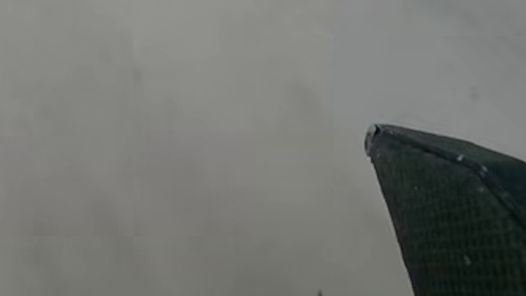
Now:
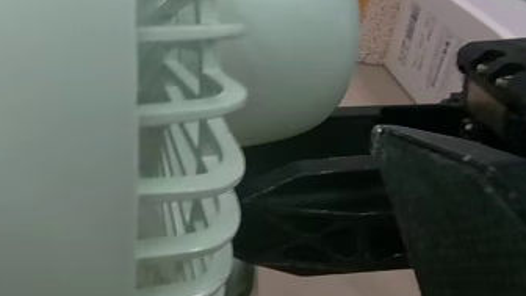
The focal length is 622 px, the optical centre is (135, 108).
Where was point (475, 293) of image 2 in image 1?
on the gripper
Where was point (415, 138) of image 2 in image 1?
on the gripper
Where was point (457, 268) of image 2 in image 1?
on the gripper
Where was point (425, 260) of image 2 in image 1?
on the gripper
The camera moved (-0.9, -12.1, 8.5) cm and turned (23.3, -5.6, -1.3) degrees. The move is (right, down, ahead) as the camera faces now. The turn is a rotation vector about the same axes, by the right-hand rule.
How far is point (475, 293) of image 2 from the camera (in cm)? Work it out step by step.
Same point in image 1: it moves with the camera, so can't triangulate
Depth by eye ≈ 7.5 cm
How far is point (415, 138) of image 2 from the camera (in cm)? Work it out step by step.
Same point in image 1: it moves with the camera, so can't triangulate
Depth by eye ≈ 9.2 cm
